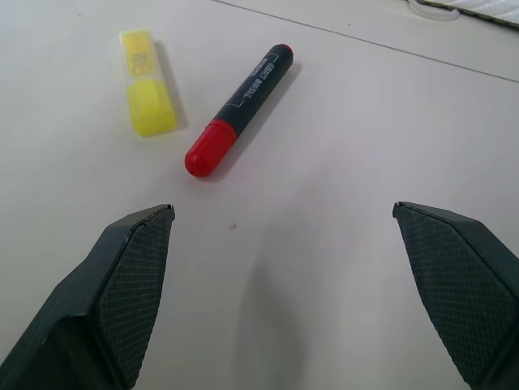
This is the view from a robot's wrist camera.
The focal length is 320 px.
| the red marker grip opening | 1.7 centimetres |
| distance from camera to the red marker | 17.4 centimetres |
